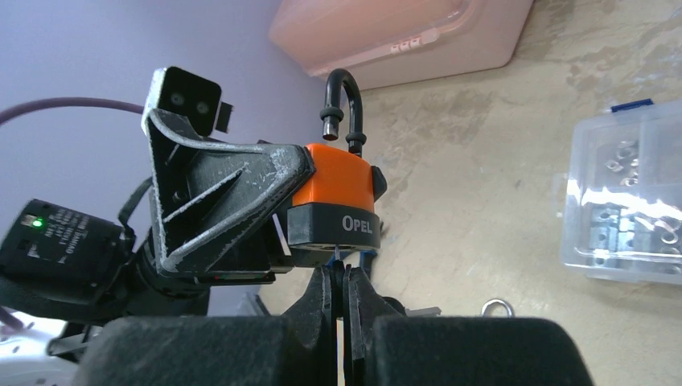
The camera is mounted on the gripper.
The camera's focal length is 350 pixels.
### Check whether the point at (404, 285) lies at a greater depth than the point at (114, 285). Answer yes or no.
Yes

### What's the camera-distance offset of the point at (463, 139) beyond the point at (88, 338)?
Approximately 20.2 cm

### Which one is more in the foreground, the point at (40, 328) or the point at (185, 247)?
The point at (185, 247)

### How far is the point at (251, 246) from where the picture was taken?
Approximately 19.4 cm

